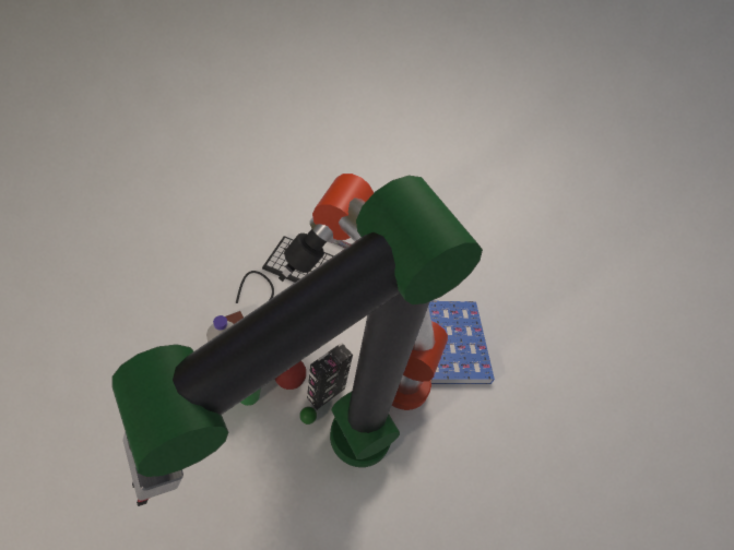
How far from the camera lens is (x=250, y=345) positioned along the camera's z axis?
58.9 centimetres

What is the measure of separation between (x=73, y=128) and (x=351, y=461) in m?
1.407

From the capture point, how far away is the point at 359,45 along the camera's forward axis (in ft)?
7.266

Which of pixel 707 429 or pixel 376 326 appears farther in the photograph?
pixel 707 429

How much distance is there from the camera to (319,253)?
1.100m

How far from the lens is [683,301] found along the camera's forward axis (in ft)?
5.197

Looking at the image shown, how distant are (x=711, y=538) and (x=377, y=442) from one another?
77.1cm

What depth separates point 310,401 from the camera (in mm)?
1230

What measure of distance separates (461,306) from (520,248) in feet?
1.094

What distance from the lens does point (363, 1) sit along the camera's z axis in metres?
2.447

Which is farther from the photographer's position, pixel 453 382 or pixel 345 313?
pixel 453 382

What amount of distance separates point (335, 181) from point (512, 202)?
2.883ft

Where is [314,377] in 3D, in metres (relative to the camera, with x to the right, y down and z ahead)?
(-0.115, 0.221, 1.126)

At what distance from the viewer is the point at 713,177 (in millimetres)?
1966

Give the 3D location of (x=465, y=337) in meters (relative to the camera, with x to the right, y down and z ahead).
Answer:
(0.255, 0.163, 1.374)

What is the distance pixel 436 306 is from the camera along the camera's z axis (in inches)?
55.97

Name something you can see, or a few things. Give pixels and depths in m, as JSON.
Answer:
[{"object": "book", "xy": [462, 344], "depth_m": 1.360}, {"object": "box", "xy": [329, 375], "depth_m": 1.118}]

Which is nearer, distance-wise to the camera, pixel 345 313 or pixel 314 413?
pixel 345 313
